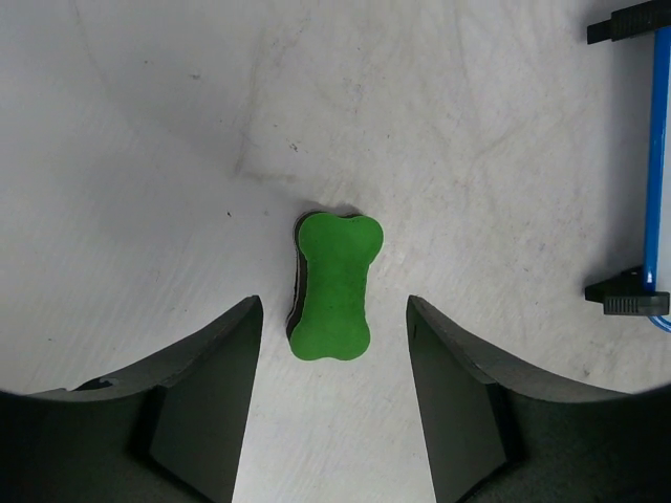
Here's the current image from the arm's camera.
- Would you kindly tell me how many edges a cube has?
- A cube has twelve edges.
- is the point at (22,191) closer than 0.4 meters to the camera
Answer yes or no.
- yes
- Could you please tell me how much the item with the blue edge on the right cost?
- I'm sorry, but I can't tell its price from a photo.
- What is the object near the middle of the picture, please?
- It is a green-topped, bone-shaped object with a dark side, which looks like an eraser.
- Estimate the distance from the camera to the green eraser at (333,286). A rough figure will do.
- 0.19 meters, roughly.
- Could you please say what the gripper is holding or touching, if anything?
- Nothing, as far as I can see.
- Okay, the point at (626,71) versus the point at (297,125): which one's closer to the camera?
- I'd say the point at (297,125).
